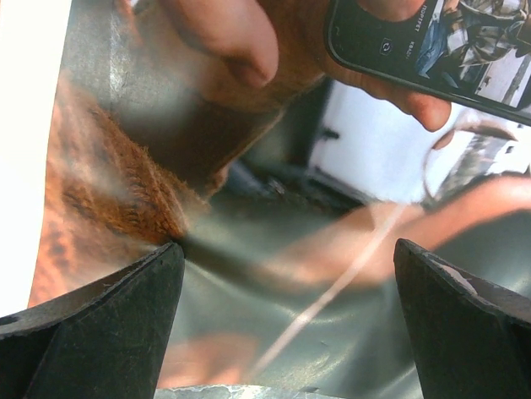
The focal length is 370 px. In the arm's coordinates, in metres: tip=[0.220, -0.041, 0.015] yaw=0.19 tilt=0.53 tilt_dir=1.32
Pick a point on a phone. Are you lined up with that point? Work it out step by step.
Phone: at (518, 58)
Where the gripper would land: (282, 241)
Offset right in the picture ≈ 0.097 m
Offset up in the picture ≈ 0.071 m
Picture right, in the arm's axes = (cos(yaw), sin(yaw)) = (cos(0.19), sin(0.19)) = (0.982, 0.189)
Picture up, in the arm's axes = (-sin(yaw), cos(yaw)) = (-0.189, 0.982)
Move = offset right * picture right + offset up * picture up = 0.097 * (0.982, 0.189) + 0.071 * (-0.189, 0.982) = (0.082, 0.088) m
Goal = tip + move = (0.220, -0.041) + (0.082, 0.088) = (0.302, 0.047) m
Distance to move = sqrt(0.082^2 + 0.088^2) = 0.120 m
Lined up (within 0.02 m)? 0.120 >= 0.02, so no
